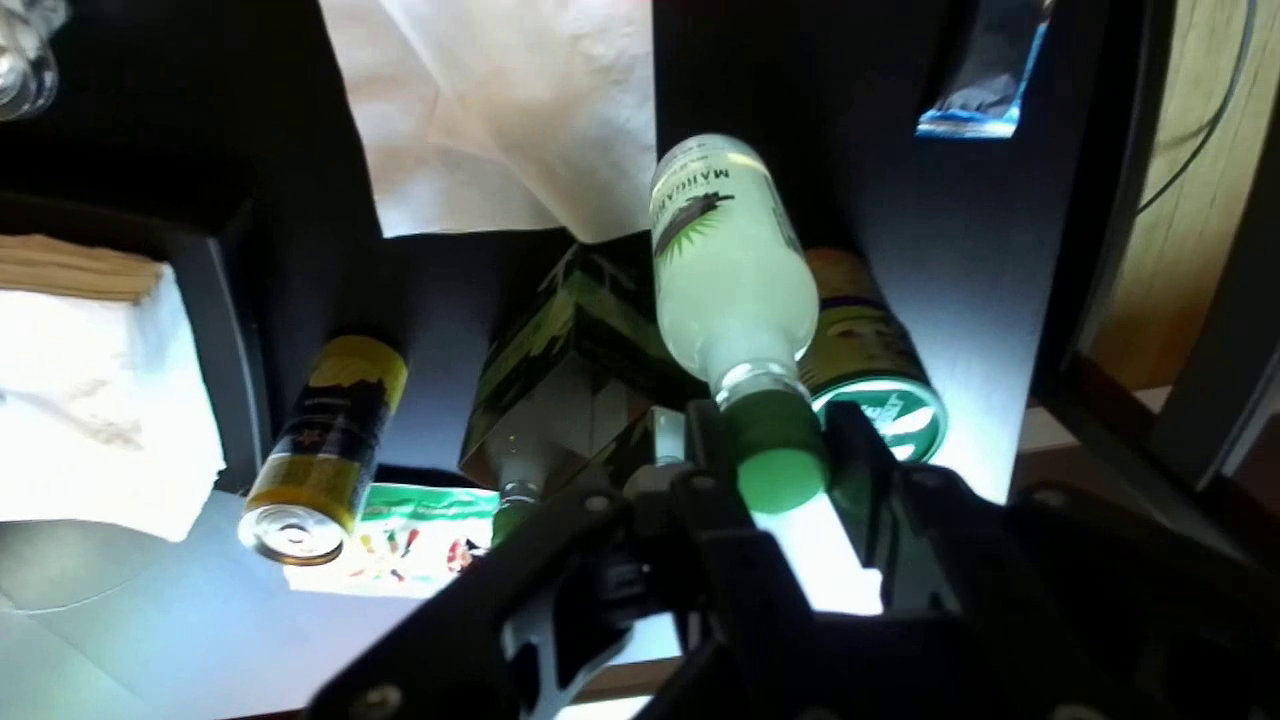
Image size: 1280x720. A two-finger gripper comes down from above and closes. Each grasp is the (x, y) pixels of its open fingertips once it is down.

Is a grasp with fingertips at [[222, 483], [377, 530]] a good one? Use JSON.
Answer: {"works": true}

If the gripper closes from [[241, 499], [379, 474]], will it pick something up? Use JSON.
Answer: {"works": true}

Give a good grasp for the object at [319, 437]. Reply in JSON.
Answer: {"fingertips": [[240, 466], [382, 508]]}

